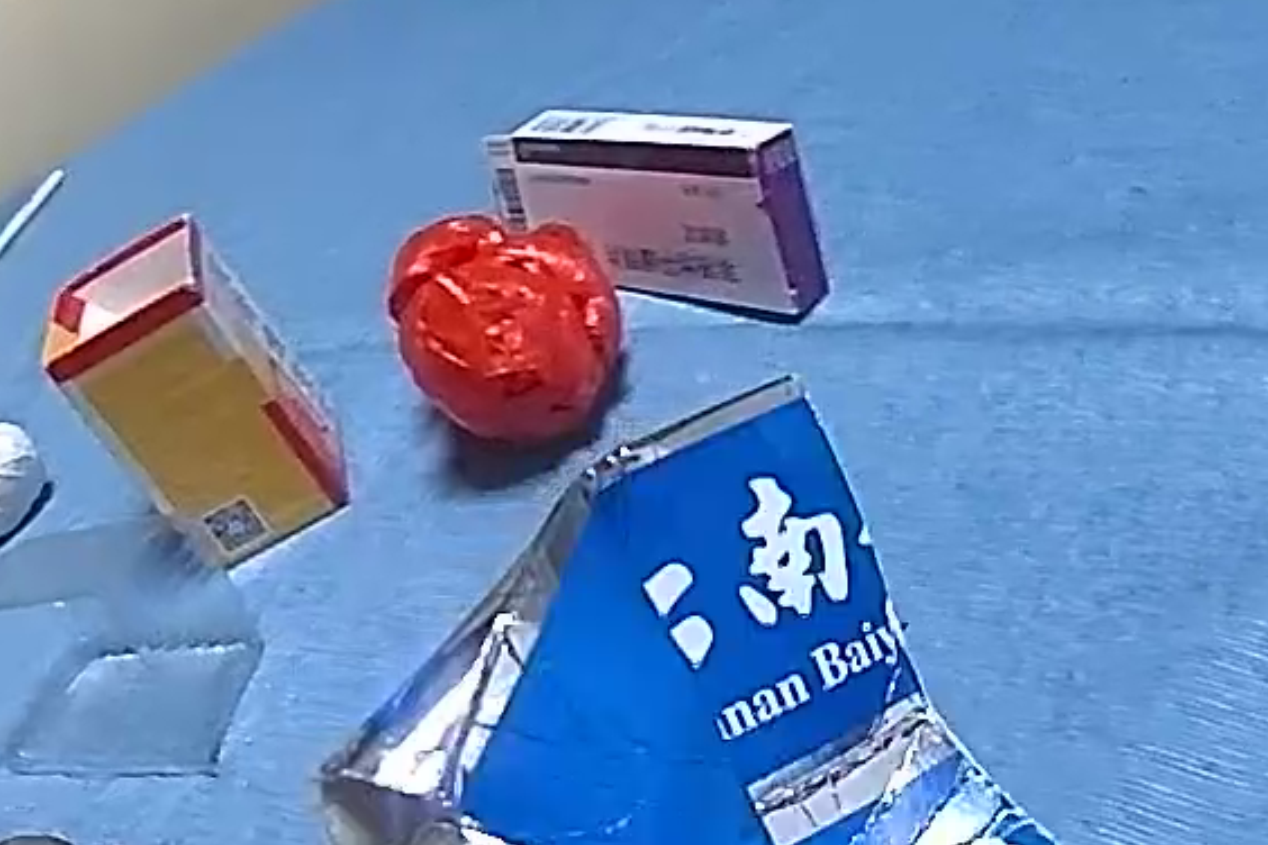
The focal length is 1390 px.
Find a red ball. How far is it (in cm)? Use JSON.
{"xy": [506, 326], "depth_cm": 32.0}
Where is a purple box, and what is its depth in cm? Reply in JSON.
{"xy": [664, 203], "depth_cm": 34.0}
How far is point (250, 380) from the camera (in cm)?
34.0
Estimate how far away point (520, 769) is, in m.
0.12
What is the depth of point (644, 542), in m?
0.13
